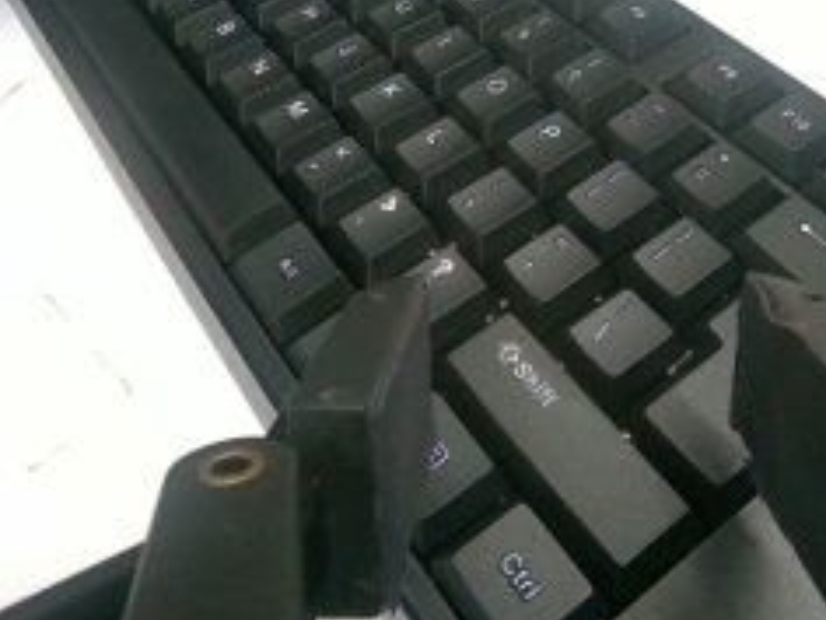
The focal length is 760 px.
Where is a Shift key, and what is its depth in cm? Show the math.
Pixel: (614, 513)
Edges: (462, 344), (662, 568)
Apparent size = sqrt((662 - 462)^2 + (568 - 344)^2) = 300 px
True size: about 4.9 cm
Distance = focal length * true size / apparent size = 760 * 4.9 / 300 = 12.4 cm
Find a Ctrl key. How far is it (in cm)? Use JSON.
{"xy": [519, 593], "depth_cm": 11.0}
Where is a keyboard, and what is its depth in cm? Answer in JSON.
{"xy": [397, 92], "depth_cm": 16.9}
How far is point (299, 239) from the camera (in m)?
0.148
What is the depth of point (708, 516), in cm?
11.7
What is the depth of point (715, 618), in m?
0.109
